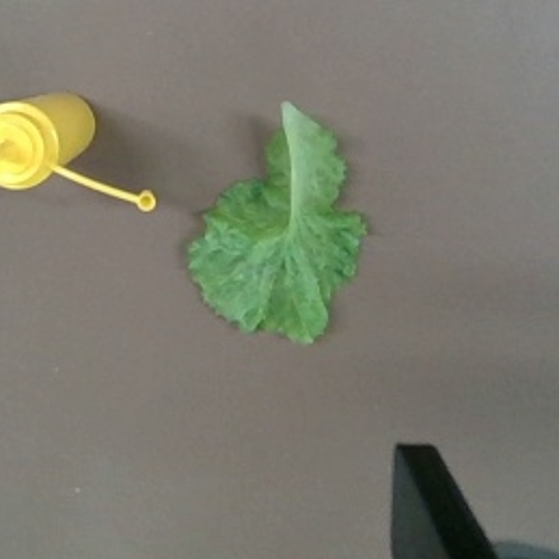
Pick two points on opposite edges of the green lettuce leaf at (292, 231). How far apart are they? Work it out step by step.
True span ≈ 13.8 cm
Endpoints: (231, 320), (342, 161)
Apparent span = √((342 − 231)² + (320 − 161)²) = 194 px
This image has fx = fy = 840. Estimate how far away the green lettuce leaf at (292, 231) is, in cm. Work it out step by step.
Distance from the camera = focal length × true span / apparent span = 840 × 13.8 / 194 = 59.8 cm
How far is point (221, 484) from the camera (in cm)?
62.6
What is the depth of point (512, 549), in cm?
62.2
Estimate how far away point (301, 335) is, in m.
0.597
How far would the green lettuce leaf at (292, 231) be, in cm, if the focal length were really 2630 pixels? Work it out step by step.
Distance from the camera = focal length × true span / apparent span = 2630 × 13.8 / 194 = 187.1 cm
